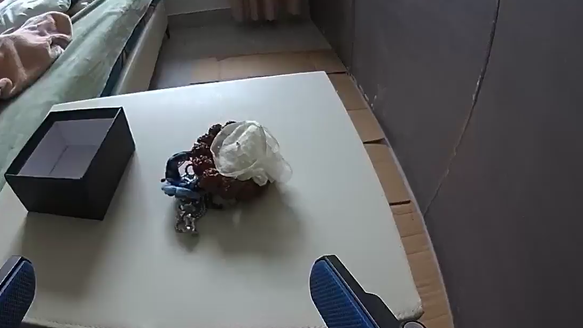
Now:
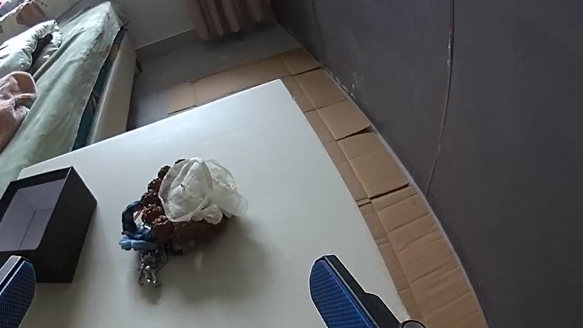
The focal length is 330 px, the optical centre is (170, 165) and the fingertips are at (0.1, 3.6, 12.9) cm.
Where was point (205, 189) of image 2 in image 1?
[258, 151]
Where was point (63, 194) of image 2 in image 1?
[111, 131]
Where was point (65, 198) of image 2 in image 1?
[112, 136]
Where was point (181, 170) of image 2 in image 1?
[235, 130]
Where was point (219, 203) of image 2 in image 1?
[266, 168]
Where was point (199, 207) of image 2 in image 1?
[251, 166]
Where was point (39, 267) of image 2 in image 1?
[77, 197]
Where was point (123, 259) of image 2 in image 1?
[159, 206]
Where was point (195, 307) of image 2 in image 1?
[230, 260]
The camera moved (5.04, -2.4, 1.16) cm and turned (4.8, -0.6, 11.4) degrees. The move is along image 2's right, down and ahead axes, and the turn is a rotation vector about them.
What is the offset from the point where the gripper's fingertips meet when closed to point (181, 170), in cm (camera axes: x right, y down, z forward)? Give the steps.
In image 1: (235, 130)
Lens distortion: small
With the camera's turn undone = (235, 130) rotated by (-4.8, 0.6, -11.4) degrees = (233, 145)
Shift in x = 233 - 181 = 52 px
Pixels from centre = 233 - 170 = 63 px
Depth = (focal length × move right - pixels from centre × move ahead) / shift = (330 × 5.04 - 63 × 1.16) / 52 = (1663.2 - 73.08) / 52 = 1590.12 / 52 = 30.6 cm
Right of the camera = (x - centre x) × depth / focal length = (181 - 170) × 30.6 / 330 = 1.0 cm
Down from the camera = (y - centre y) × depth / focal length = (170 - 165) × 30.6 / 330 = 0.5 cm
Offset = (right, down, depth) - fingertips = (1.0, 0.5, 30.6) - (0.1, 3.6, 12.9) = (0.9, -3.1, 17.7) cm
Is that point where the fingertips would close? no
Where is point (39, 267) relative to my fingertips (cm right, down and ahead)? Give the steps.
In image 1: (77, 197)
Lens distortion: too large to triangulate
Depth ≈ 29.4 cm
Right of the camera ≈ -12.8 cm
Down from the camera ≈ 10.0 cm
Offset = (right, down, depth) - fingertips = (-12.8, 10.0, 29.4) - (0.1, 3.6, 12.9) = (-12.9, 6.4, 16.5) cm
Is that point where the fingertips would close? no
